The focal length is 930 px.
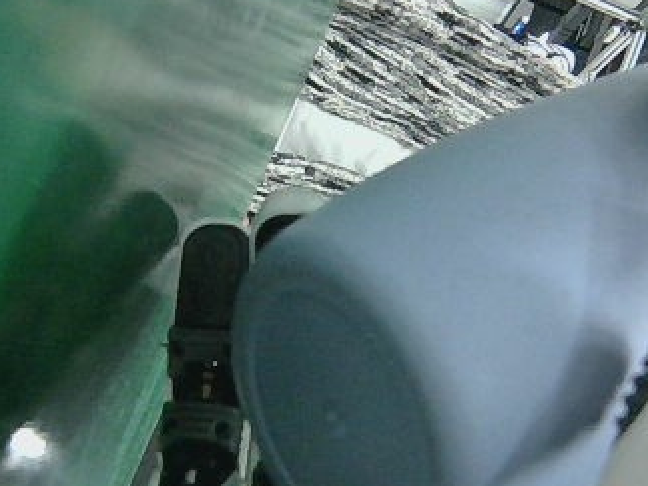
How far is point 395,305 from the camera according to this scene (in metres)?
0.10

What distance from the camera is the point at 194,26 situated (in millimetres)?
138

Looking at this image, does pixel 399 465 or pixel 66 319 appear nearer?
pixel 399 465

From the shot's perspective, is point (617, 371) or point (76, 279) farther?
point (76, 279)

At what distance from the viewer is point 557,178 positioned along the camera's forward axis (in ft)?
0.36

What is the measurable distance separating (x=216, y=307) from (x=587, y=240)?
79mm

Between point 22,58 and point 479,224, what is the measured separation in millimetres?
51

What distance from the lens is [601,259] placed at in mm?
104

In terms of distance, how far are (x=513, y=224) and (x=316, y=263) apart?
2.3 centimetres

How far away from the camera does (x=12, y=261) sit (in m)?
0.10

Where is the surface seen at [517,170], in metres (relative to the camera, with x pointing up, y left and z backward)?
(0.009, -0.023, -0.111)

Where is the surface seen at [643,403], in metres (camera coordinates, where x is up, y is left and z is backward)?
(-0.014, -0.028, -0.080)

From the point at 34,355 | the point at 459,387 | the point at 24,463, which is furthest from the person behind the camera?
the point at 24,463

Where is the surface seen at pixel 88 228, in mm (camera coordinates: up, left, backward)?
(2, 32, -125)

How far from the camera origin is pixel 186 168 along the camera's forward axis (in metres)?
0.17

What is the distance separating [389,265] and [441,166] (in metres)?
0.02

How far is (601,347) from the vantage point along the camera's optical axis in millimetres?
102

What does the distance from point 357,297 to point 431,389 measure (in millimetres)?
13

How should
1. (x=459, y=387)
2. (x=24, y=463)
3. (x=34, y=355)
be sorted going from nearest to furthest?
(x=459, y=387), (x=34, y=355), (x=24, y=463)

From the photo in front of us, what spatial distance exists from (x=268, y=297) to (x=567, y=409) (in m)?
0.04

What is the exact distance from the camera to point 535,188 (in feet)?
0.36

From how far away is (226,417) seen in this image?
165 mm
